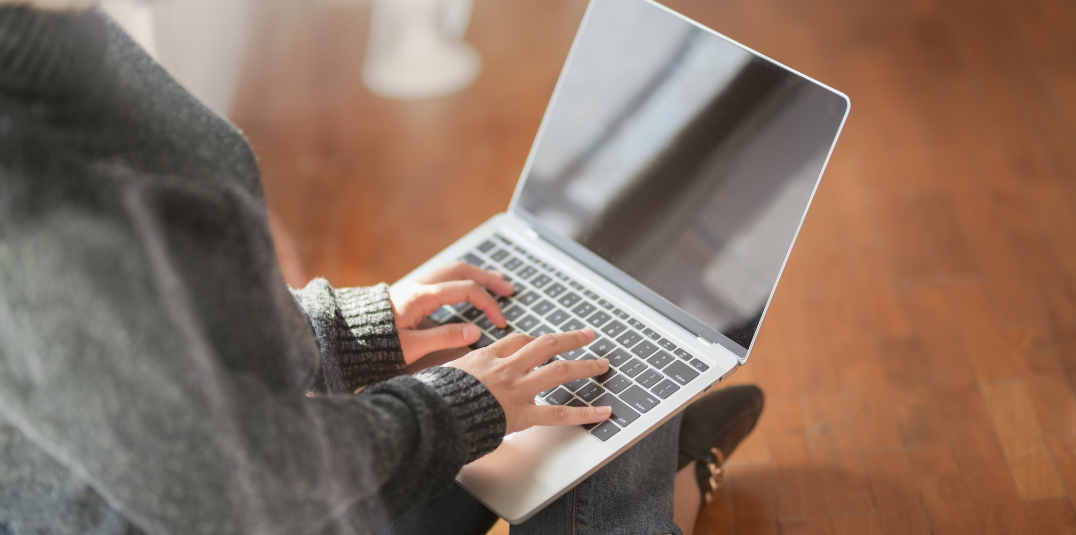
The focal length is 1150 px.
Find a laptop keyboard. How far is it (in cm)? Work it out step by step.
Position in the image: (580, 310)
Endpoints: (462, 258), (668, 396)
Apparent size = √((668 − 462)² + (396 − 258)²) = 248 px
Physical size ≈ 22.0 cm
Distance = focal length × physical size / apparent size = 1150 × 22.0 / 248 = 102.0 cm
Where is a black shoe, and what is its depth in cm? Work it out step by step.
Position in the image: (717, 432)
Endpoints: (695, 478), (744, 384)
Apparent size = √((744 − 695)² + (478 − 384)²) = 106 px
Physical size ≈ 10.7 cm
Distance = focal length × physical size / apparent size = 1150 × 10.7 / 106 = 116.1 cm
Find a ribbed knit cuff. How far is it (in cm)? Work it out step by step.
Position in the image: (352, 335)
Endpoints: (324, 279), (374, 382)
Apparent size = √((374 − 324)² + (382 − 279)²) = 114 px
Physical size ≈ 9.9 cm
Distance = focal length × physical size / apparent size = 1150 × 9.9 / 114 = 99.9 cm
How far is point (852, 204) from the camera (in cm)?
159.6
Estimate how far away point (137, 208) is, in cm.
70.4
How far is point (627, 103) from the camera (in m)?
1.046
